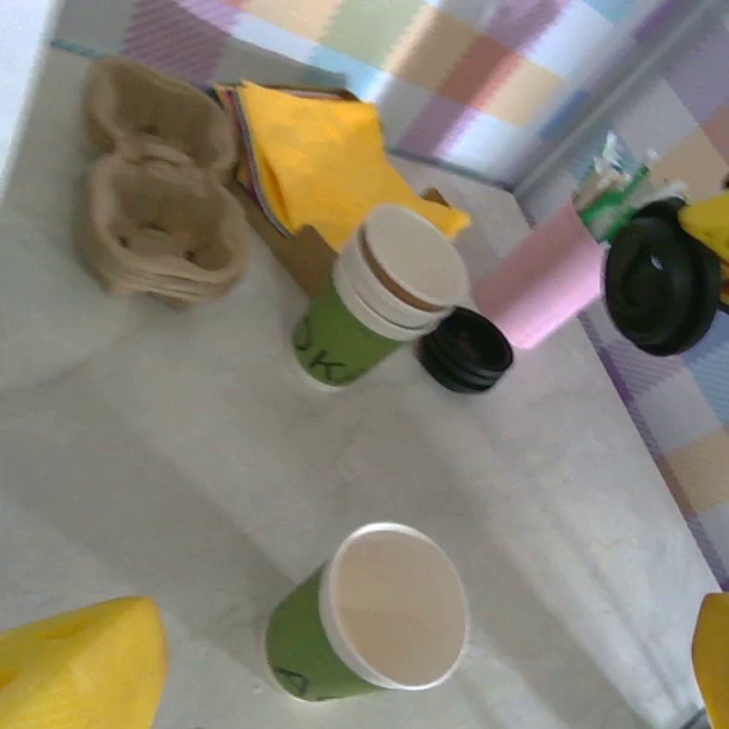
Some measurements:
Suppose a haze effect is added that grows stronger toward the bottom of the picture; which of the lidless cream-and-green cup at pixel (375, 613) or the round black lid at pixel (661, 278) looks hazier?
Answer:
the lidless cream-and-green cup
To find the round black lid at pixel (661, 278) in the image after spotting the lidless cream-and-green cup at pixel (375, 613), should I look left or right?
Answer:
right
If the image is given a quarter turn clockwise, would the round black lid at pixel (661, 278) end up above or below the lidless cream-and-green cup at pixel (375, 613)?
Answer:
below
